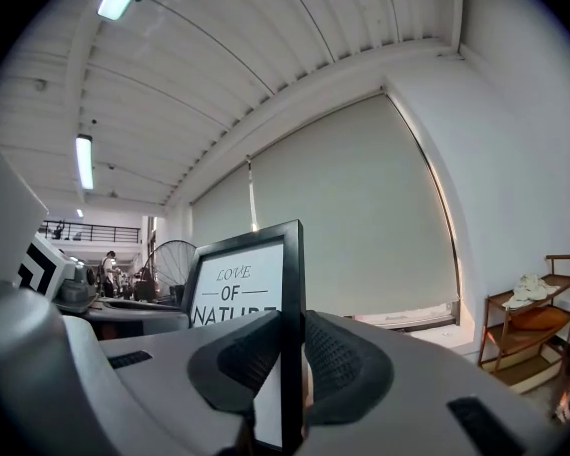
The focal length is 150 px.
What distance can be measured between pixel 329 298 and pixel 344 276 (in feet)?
0.955

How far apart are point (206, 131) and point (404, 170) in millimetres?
2722

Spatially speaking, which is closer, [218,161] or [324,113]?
[324,113]

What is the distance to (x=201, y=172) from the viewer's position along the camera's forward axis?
100.37 inches

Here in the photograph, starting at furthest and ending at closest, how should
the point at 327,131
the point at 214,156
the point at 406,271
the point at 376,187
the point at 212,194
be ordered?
1. the point at 212,194
2. the point at 214,156
3. the point at 327,131
4. the point at 376,187
5. the point at 406,271

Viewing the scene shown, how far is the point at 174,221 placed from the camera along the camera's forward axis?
3.374 meters

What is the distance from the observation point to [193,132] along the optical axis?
199.1 centimetres

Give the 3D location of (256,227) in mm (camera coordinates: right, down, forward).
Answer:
(-397, -8, 2088)

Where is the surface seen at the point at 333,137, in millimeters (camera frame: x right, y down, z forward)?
(565, -1080, 1605)

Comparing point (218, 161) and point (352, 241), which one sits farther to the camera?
point (218, 161)

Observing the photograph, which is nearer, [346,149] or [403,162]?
[403,162]

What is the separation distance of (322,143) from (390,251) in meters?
1.423

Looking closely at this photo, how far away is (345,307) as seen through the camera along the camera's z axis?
1357mm

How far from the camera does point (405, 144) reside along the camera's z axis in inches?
46.16

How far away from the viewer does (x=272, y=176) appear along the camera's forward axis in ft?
6.663

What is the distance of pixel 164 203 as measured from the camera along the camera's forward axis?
3.695 m

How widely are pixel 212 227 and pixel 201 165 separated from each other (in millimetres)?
1184

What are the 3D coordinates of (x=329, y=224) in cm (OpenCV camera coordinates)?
(46.6, -3.8, 154.6)

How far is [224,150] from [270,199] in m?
1.182

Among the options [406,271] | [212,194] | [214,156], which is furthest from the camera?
[212,194]

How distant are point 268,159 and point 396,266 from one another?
6.787 ft

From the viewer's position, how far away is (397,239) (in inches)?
46.36

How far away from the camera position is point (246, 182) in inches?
90.53
